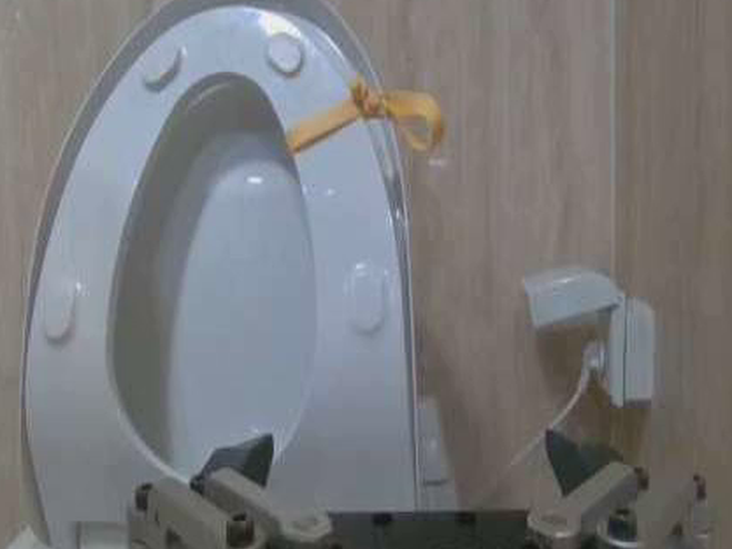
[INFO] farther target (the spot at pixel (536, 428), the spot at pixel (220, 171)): The spot at pixel (536, 428).
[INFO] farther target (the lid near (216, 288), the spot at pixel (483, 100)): The spot at pixel (483, 100).
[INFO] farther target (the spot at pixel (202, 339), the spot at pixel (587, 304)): The spot at pixel (587, 304).
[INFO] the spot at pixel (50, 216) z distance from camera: 532 mm.
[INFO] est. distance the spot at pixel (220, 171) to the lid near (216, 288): 87 mm.
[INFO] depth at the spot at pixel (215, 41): 545 mm.
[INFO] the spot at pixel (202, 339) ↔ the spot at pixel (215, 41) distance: 217 mm.
